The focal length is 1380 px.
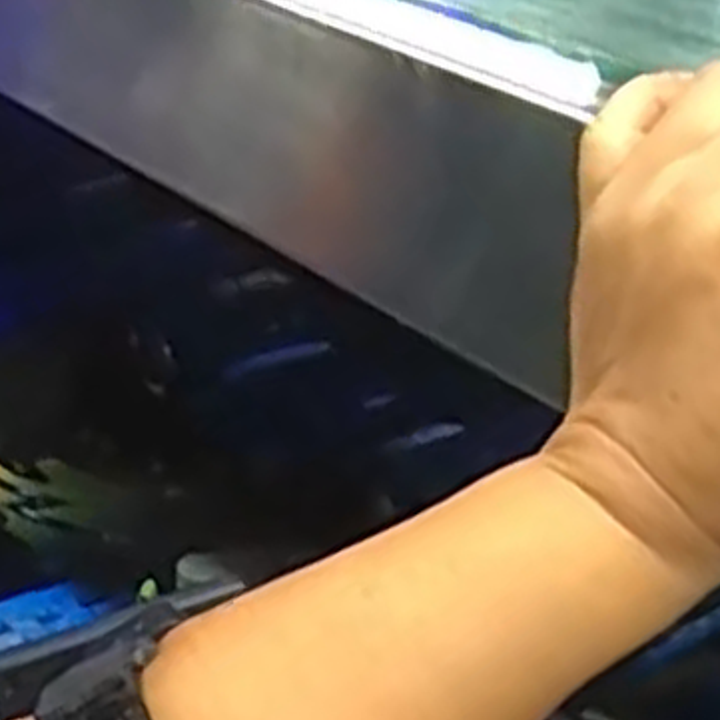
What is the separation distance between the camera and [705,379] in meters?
0.29

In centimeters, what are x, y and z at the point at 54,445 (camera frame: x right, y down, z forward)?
(-18.0, 5.1, 80.6)

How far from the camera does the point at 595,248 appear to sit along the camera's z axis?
12.62 inches

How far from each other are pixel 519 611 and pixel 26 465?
56.3 cm

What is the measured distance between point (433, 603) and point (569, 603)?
0.03 meters

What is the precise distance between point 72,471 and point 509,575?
549 millimetres

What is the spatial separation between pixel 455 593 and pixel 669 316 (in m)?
0.07

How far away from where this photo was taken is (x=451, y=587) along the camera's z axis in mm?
290

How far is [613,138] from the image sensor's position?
0.33 metres

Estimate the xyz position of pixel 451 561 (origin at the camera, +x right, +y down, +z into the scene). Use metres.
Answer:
(0.019, 0.043, 0.295)

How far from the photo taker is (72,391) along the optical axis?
814 mm

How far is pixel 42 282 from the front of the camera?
122.3cm

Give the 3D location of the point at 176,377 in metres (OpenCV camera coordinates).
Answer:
(-0.109, 0.011, 0.816)

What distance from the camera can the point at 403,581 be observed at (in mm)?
293

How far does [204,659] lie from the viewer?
0.936 feet

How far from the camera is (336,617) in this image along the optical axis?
0.951 feet
